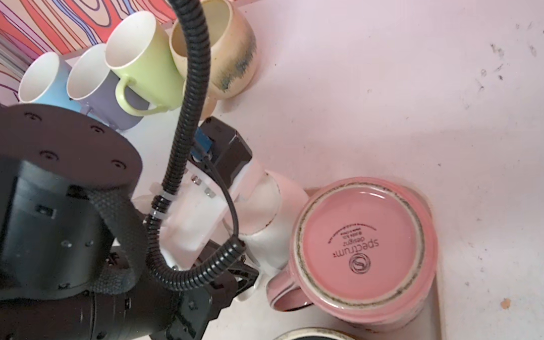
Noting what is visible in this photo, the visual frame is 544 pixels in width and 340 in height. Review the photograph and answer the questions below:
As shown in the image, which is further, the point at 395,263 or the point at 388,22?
the point at 388,22

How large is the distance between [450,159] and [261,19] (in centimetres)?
31.3

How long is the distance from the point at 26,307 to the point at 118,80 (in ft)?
1.22

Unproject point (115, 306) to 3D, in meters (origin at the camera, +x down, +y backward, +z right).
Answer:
(0.070, -0.171, -0.086)

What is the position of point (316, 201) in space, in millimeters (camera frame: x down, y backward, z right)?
(20, -229, 28)

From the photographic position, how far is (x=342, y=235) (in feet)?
0.72

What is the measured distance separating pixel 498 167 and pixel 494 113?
51 mm

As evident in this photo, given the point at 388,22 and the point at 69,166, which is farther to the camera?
the point at 388,22

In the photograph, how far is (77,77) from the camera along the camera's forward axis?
1.558ft

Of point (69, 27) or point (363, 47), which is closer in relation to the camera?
point (363, 47)

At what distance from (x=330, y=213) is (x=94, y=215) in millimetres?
148

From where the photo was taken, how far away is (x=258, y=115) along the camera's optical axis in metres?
0.43

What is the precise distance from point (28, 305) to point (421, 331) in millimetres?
279

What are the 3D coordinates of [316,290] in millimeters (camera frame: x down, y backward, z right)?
(70, -206, 26)

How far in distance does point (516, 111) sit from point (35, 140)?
1.225ft

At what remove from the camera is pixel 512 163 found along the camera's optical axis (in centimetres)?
31.8

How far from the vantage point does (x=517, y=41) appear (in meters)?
0.36

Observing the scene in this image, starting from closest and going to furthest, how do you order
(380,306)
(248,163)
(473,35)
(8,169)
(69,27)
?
(8,169) → (380,306) → (248,163) → (473,35) → (69,27)

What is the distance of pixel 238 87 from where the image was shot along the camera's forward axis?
0.43m

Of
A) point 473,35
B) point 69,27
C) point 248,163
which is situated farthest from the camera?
point 69,27

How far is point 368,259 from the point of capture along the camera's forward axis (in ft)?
0.68

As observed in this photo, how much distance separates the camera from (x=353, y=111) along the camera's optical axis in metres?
0.39

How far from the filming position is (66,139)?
0.416 ft
